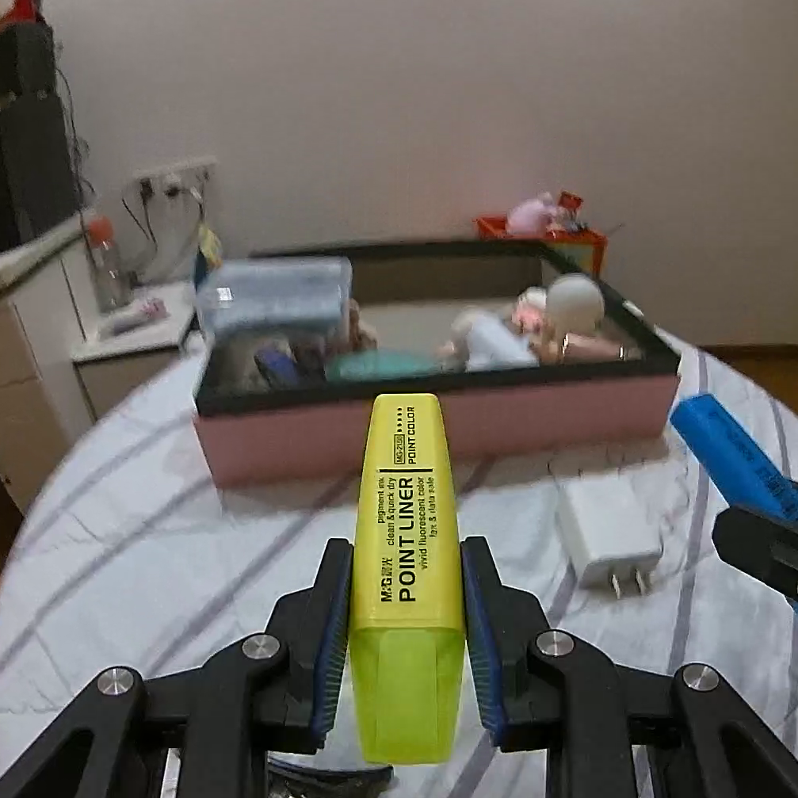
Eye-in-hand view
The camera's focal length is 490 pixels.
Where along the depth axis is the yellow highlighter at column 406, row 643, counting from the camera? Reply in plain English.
Approximately 95 millimetres.
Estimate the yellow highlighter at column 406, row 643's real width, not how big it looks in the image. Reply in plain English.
24 millimetres
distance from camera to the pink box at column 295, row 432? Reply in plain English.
It's roughly 243 millimetres from the lens.
